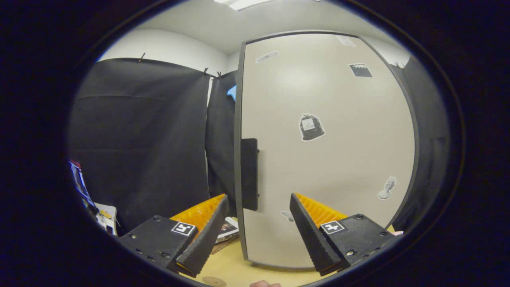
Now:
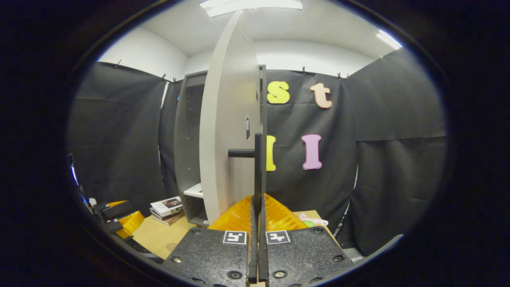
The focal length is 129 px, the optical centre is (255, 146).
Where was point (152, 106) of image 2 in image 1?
[195, 104]
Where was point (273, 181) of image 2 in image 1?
hidden
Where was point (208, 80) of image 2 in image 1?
moved
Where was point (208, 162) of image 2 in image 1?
moved
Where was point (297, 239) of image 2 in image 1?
on the gripper
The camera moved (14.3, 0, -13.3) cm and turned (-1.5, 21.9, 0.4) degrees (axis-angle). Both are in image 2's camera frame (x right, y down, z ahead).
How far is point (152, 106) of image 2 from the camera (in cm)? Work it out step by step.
Match in image 1: (195, 104)
Lens distortion: too large to triangulate
Estimated depth: about 80.6 cm
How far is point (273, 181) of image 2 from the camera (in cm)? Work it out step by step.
Match in image 1: hidden, so can't triangulate
Estimated depth: about 99.5 cm
